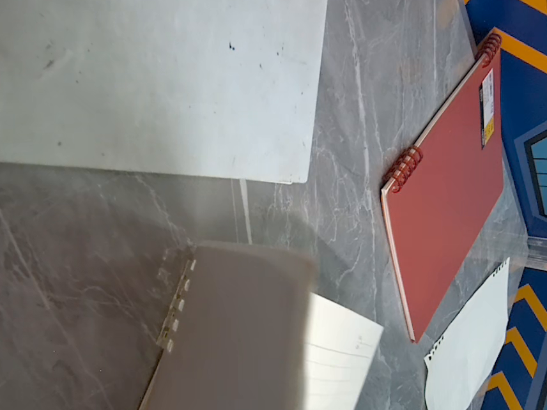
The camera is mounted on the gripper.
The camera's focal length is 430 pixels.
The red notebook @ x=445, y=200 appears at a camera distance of 44.2 cm.
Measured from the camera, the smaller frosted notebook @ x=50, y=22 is 15.9 cm away.
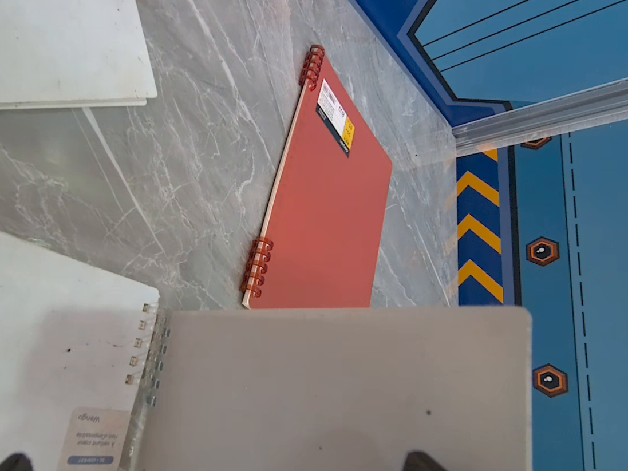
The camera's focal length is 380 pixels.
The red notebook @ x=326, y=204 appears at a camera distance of 39.1 cm.
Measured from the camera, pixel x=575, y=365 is 69.0 cm away.
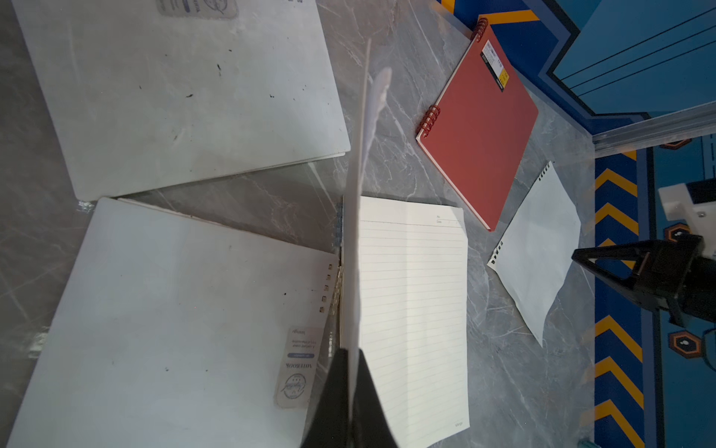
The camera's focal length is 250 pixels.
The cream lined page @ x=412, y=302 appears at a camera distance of 29.7 cm.
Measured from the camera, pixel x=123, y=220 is 17.8 cm away.
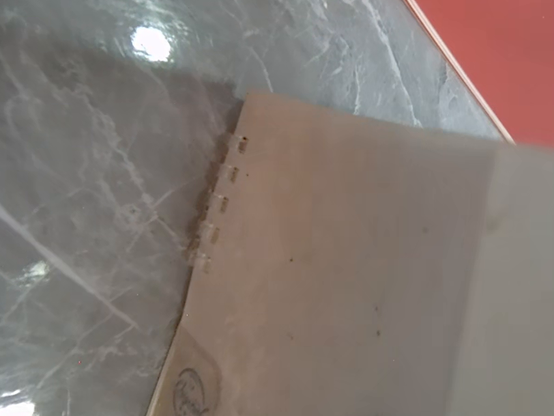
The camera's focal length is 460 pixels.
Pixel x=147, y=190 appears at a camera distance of 15.5 cm.
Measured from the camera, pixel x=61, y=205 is 14.5 cm away.
